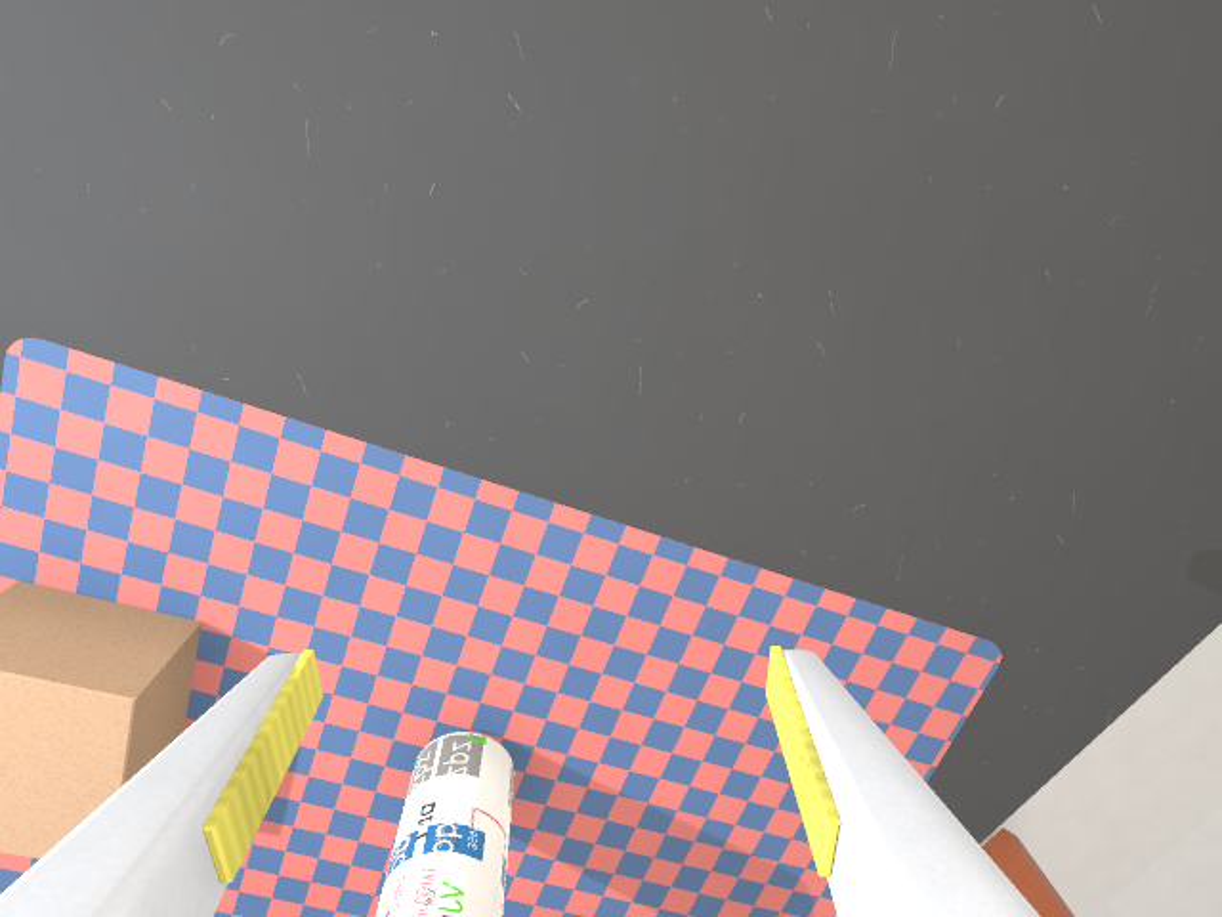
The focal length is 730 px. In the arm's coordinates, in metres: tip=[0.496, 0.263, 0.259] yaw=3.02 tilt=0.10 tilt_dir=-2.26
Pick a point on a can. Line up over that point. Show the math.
Can: pixel (453, 831)
Where the gripper would land: (555, 374)
Error right in the image ≈ -0.049 m
Error up in the image ≈ -0.190 m
Image right, in the arm's axes = (cos(yaw), sin(yaw)) = (cos(3.02), sin(3.02)) = (-0.993, 0.121)
Image up, in the arm's axes = (-sin(yaw), cos(yaw)) = (-0.121, -0.993)
Move = error right · image right + error up · image up = -0.049 · (-0.993, 0.121) + (-0.190) · (-0.121, -0.993) = (0.072, 0.183) m
Target = tip + move = (0.496, 0.263) + (0.072, 0.183) = (0.568, 0.446) m
Length of the move = √(0.072² + 0.183²) = 0.197 m
Lined up already (within 0.02 m)? 0.197 ≥ 0.02, so no
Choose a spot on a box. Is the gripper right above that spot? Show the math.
Box: pixel (81, 705)
Where the gripper would land: (555, 374)
Error right in the image ≈ -0.198 m
Error up in the image ≈ -0.123 m
Image right, in the arm's axes = (cos(yaw), sin(yaw)) = (cos(3.02), sin(3.02)) = (-0.993, 0.121)
Image up, in the arm's axes = (-sin(yaw), cos(yaw)) = (-0.121, -0.993)
Move = error right · image right + error up · image up = -0.198 · (-0.993, 0.121) + (-0.123) · (-0.121, -0.993) = (0.211, 0.098) m
Target = tip + move = (0.496, 0.263) + (0.211, 0.098) = (0.707, 0.361) m
Length of the move = √(0.211² + 0.098²) = 0.233 m
Lined up (within 0.02 m)? 0.233 ≥ 0.02, so no
